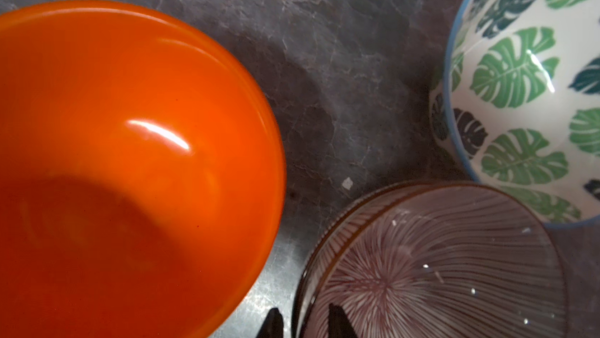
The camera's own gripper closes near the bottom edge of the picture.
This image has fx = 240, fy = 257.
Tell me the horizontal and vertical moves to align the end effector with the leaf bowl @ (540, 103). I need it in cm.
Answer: right 15.0 centimeters, up 6.2 centimeters
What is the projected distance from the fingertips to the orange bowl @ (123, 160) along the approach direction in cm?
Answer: 4.1 centimeters
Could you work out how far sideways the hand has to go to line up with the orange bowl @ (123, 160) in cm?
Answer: left 8.4 centimeters
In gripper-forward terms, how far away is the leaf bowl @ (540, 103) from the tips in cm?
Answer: 9.7 centimeters
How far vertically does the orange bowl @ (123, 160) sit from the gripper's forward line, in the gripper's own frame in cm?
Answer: up 4.7 centimeters
